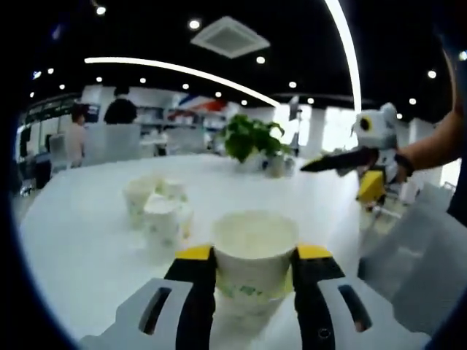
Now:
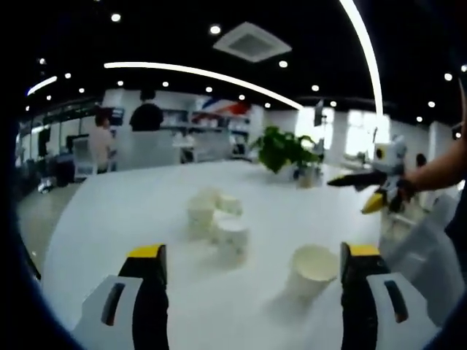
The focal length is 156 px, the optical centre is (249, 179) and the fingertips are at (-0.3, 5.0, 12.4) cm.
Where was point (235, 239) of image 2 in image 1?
[160, 226]
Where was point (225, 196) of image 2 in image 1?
[169, 180]
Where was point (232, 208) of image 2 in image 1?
[175, 193]
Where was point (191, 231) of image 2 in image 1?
[130, 218]
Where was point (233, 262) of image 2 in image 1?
[159, 256]
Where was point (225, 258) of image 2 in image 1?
[152, 251]
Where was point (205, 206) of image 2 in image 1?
[143, 189]
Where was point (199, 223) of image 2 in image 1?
[136, 209]
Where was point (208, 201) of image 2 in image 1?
[148, 184]
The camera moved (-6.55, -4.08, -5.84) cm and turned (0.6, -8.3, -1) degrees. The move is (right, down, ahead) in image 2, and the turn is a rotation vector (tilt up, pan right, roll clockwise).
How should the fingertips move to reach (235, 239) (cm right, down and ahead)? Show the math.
Match in image 1: (160, 226)
Lens distortion: too large to triangulate
Estimated depth ~ 24.4 cm
Right of the camera ~ -2.4 cm
Down from the camera ~ 9.9 cm
From the fingertips = (right, down, depth) - fingertips = (-2.4, 9.9, 24.4) - (-0.3, 5.0, 12.4) = (-2.1, 4.9, 12.0) cm
If I closed now, would that point be between the fingertips? no
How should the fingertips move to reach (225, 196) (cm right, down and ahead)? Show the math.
Match in image 1: (169, 180)
Lens distortion: too large to triangulate
Estimated depth ~ 37.8 cm
Right of the camera ~ -6.0 cm
Down from the camera ~ 4.1 cm
From the fingertips = (right, down, depth) - fingertips = (-6.0, 4.1, 37.8) - (-0.3, 5.0, 12.4) = (-5.7, -0.9, 25.4) cm
If I closed now, would that point be between the fingertips? no
